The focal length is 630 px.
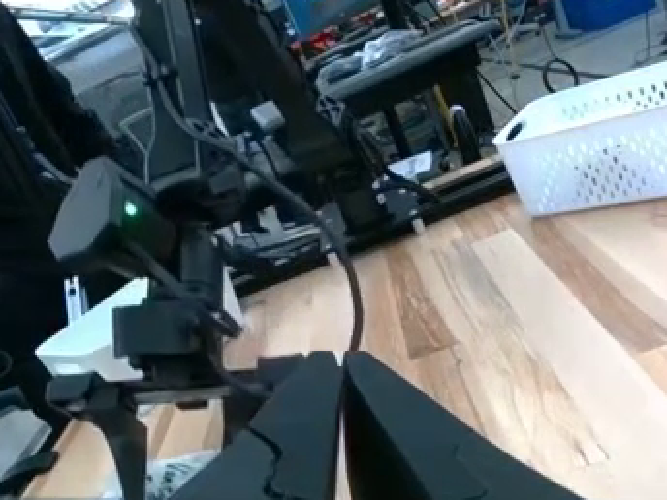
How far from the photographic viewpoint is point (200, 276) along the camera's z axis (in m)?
0.445

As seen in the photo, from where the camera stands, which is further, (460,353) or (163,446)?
(163,446)

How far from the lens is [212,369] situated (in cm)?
40.7

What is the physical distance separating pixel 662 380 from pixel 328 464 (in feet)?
1.158

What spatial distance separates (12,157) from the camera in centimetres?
72.0

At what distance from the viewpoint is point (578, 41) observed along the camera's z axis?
4.888m

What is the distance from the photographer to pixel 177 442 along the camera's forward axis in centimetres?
50.9

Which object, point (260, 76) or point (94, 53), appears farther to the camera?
point (94, 53)

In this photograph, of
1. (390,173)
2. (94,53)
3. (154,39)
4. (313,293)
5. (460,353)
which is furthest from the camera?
(94,53)

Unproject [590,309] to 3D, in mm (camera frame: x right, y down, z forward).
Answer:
(180, 42, 459)

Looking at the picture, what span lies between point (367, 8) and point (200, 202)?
811 millimetres

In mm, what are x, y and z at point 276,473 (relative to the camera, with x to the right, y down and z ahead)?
(-6, 23, 63)

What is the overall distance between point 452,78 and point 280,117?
0.590 m

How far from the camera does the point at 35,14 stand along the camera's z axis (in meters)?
4.155

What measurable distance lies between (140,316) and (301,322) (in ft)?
0.925

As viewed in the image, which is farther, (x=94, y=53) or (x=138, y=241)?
(x=94, y=53)

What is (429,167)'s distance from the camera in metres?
0.884

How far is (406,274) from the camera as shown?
2.123 ft

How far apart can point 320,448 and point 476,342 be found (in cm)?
42.4

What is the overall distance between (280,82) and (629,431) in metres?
0.468

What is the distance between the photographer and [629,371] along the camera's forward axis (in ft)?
1.258

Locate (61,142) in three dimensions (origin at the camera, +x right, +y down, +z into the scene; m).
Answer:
(-0.368, -0.145, 0.826)

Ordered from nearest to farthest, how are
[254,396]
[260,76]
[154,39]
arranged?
[254,396] < [154,39] < [260,76]
